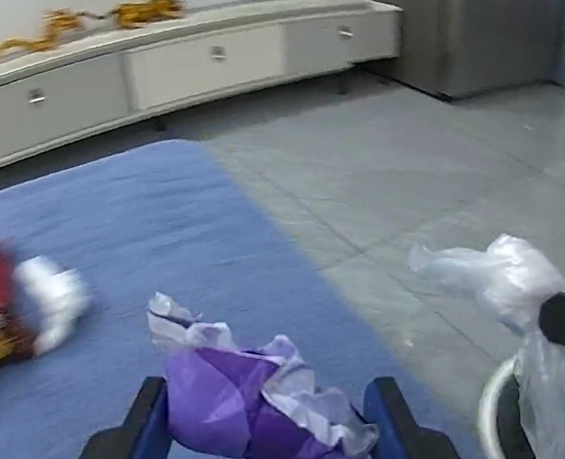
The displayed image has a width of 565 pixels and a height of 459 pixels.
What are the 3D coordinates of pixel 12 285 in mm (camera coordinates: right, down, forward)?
(-222, 43, 356)

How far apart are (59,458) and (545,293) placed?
26.9 cm

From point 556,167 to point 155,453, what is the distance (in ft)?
5.909

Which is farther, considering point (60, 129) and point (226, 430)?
point (60, 129)

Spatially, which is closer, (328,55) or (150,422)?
(150,422)

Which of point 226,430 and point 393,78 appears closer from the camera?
point 226,430

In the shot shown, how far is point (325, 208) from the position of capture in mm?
1325

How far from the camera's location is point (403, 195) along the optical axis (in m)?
1.377

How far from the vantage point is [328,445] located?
0.346 ft

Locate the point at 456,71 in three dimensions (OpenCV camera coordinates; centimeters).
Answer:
(74.1, -68.1, 191.3)

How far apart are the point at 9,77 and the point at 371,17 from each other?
144.7 centimetres

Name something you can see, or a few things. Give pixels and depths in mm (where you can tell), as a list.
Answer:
- white-rimmed bin [493,425]: 466 mm
- clear bag [540,353]
- white TV cabinet [159,75]: 1586 mm
- crumpled purple wrapper [278,441]: 106 mm

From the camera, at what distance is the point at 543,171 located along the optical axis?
5.002ft

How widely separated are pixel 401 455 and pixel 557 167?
177.9 centimetres

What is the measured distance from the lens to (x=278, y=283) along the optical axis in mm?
362

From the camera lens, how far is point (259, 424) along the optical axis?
0.349 feet

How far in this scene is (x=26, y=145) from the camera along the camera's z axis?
1421 millimetres

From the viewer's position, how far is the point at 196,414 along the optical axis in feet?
0.349
